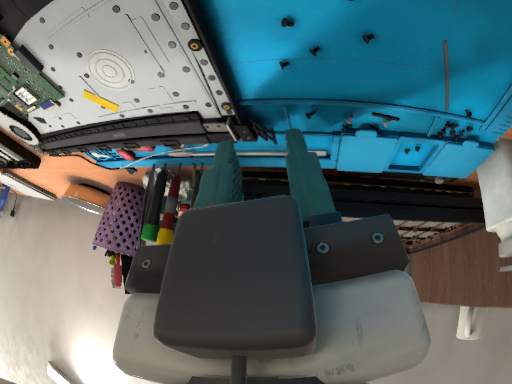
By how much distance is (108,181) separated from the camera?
0.364m

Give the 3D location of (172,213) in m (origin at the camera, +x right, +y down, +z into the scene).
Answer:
(-0.081, 0.021, 0.219)

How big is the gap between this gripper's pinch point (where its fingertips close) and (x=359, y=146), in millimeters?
73

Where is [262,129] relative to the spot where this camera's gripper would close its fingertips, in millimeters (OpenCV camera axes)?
(0, -15, -4)

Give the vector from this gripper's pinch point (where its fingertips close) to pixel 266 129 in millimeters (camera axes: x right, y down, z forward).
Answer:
(3, -14, -8)

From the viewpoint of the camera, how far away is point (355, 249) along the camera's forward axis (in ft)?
0.211

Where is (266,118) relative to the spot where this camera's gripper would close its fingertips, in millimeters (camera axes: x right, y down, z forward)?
(3, -25, 3)

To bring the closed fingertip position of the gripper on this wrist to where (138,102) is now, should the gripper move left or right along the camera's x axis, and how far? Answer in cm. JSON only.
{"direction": "left", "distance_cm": 8.7}

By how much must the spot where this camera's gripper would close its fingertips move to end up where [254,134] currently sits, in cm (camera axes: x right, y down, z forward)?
(-0.5, -1.4, 0.9)

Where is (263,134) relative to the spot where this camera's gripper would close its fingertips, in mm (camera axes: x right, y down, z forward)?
(1, -12, 1)

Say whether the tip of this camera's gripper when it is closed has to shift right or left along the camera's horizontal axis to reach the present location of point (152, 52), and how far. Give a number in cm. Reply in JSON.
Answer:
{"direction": "left", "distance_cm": 6.0}

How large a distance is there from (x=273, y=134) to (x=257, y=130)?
0.057 feet

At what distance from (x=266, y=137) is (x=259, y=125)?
1.2 cm

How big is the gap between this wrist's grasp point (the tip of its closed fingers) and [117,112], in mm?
119

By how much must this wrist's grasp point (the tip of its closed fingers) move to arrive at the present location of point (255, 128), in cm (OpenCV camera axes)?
(-0.5, -1.7, 0.3)

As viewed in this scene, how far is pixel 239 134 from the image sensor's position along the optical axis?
0.164 meters

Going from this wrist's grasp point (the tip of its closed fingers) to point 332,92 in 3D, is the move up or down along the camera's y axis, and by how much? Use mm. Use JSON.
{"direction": "up", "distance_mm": 32}

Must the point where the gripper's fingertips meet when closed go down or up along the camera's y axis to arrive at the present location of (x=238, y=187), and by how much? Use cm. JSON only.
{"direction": "down", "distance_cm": 2.4}

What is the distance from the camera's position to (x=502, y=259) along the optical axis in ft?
0.592
